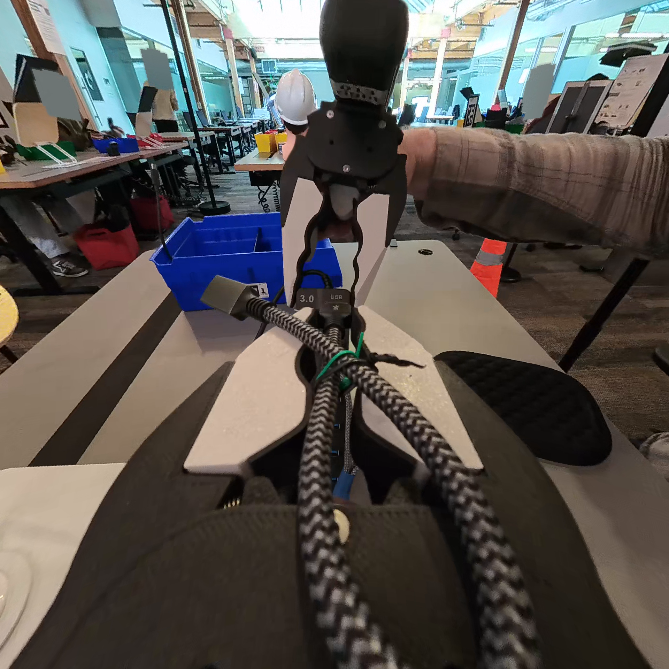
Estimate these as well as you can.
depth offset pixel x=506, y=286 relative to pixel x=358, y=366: 195.3 cm
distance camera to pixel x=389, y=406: 7.4 cm
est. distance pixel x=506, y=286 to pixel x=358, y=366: 234.3 cm
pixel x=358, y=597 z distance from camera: 4.2 cm
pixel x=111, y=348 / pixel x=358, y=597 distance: 50.7 cm
